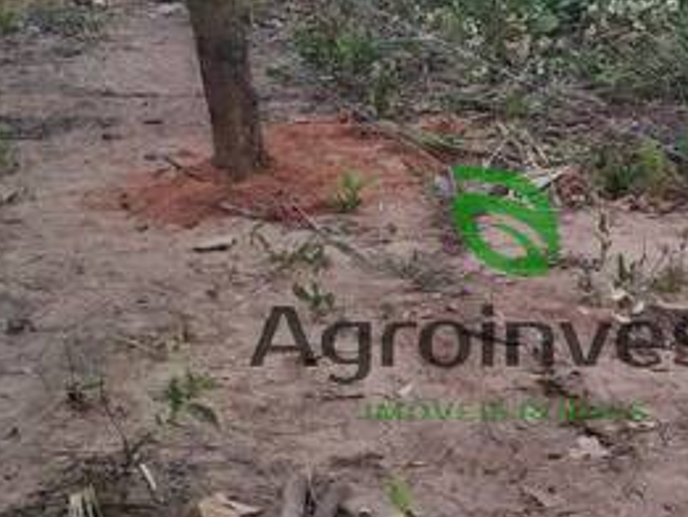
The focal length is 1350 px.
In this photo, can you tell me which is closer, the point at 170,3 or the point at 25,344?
the point at 25,344

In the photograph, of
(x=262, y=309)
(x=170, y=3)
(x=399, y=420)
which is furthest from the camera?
(x=170, y=3)

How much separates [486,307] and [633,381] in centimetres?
72

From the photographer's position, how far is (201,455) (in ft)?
13.2

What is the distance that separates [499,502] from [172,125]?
4.14 meters

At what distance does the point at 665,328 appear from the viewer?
15.6 ft

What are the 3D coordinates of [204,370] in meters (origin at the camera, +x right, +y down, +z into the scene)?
(-0.46, 0.37, 4.56)

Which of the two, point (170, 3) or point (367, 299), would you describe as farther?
point (170, 3)

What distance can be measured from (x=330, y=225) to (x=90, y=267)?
0.99 m

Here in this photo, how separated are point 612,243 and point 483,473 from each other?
192 cm

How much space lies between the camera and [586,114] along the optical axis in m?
7.11

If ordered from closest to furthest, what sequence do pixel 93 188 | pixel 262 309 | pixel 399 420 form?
1. pixel 399 420
2. pixel 262 309
3. pixel 93 188

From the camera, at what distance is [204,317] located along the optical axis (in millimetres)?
4951

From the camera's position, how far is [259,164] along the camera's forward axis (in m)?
6.32

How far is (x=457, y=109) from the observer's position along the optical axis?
730 cm

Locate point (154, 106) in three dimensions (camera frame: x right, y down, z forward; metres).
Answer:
(-1.06, -0.85, 7.80)

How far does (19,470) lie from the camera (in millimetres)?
4013

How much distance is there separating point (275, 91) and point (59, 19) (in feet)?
8.32

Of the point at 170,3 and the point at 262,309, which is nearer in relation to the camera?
the point at 262,309

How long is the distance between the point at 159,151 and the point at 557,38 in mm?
2756

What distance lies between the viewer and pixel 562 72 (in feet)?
25.5

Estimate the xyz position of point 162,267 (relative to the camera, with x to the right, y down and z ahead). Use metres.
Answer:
(-0.70, 0.04, 5.41)

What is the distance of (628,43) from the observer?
7.91 meters
